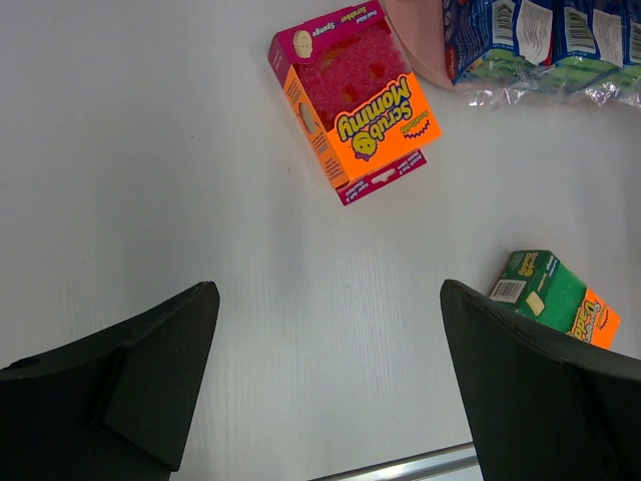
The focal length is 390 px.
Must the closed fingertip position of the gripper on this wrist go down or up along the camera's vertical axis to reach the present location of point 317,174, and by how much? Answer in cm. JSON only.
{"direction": "up", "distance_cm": 7.9}

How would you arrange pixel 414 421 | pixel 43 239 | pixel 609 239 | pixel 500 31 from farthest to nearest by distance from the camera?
1. pixel 609 239
2. pixel 414 421
3. pixel 500 31
4. pixel 43 239

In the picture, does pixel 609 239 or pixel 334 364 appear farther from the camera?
pixel 609 239

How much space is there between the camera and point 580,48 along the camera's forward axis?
0.34 metres

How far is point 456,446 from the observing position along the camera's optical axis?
0.38m

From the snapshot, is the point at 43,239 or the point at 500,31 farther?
the point at 500,31

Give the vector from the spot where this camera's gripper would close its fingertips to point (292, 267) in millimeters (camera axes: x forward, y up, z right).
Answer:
(196, -4, -30)

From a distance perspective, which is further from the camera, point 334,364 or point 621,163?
point 621,163

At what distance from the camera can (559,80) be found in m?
0.36

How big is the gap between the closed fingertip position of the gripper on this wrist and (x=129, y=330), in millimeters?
73

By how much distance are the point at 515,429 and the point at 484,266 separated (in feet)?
1.11

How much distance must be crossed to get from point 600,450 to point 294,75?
1.022 ft

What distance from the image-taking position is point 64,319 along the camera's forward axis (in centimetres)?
28.9

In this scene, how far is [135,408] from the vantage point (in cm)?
8.8

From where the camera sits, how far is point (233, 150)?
0.34 m

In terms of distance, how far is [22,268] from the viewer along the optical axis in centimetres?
28.3

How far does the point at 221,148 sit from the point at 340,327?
0.19 m

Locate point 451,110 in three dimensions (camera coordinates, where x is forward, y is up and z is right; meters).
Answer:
(0.405, 0.136, 0.131)

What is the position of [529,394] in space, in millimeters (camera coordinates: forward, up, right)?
(83, -33, 44)

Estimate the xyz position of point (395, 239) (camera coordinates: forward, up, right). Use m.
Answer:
(0.377, 0.001, 0.067)

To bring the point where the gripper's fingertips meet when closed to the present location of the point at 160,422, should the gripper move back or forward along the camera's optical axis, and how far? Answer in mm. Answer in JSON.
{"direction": "back", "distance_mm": 48}

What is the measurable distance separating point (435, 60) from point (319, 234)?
0.20m

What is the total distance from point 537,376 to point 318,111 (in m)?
0.28

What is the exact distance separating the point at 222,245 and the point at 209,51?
0.17 meters

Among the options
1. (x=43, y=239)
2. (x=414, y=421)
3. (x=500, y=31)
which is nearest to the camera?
(x=43, y=239)

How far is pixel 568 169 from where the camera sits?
0.45 metres

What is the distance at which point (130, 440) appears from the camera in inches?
3.38
